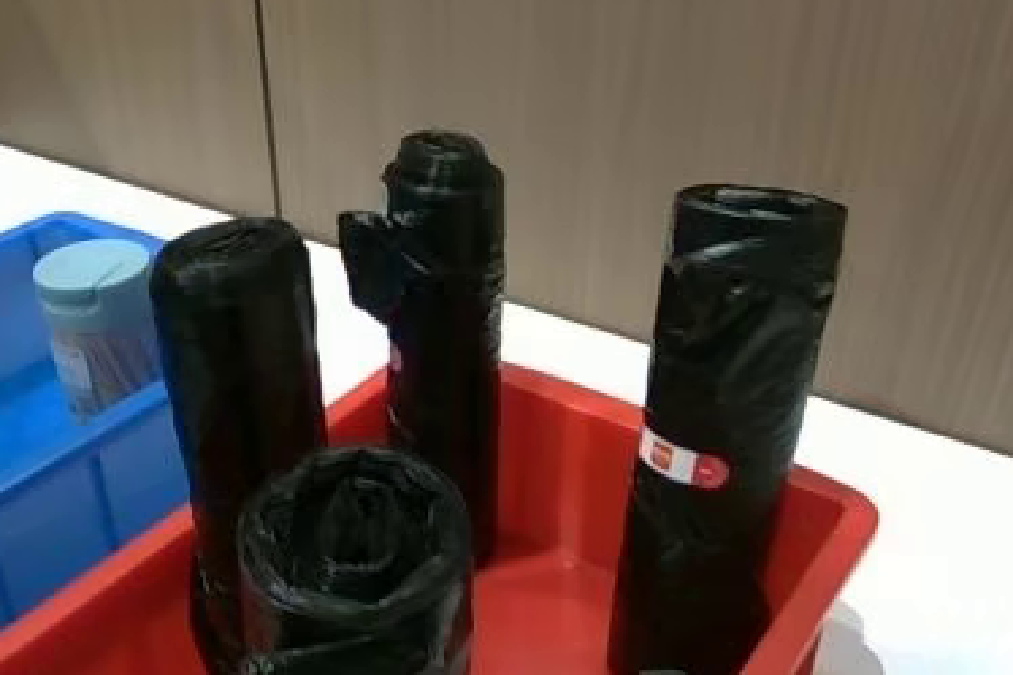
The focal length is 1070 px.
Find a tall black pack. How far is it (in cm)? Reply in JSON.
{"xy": [754, 258], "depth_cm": 27.3}
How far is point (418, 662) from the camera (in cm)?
16.8
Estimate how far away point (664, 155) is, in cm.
49.6
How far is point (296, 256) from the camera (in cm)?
27.0
